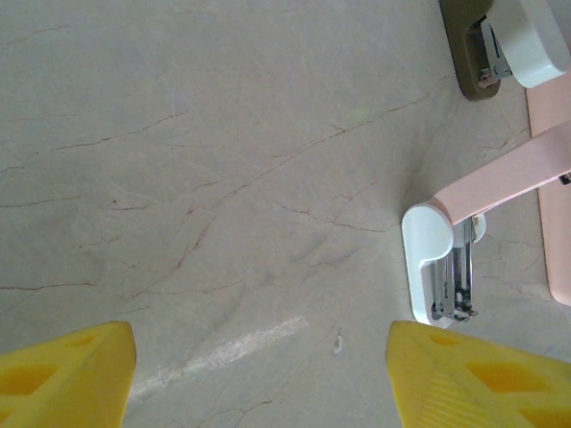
the stapler @ column 504, row 34 forward separation from the fingertips along the tool axis: 12.4 cm
required lateral move for the stapler @ column 504, row 34: right
vertical aim offset for the stapler @ column 504, row 34, gripper frame: up 6.5 cm
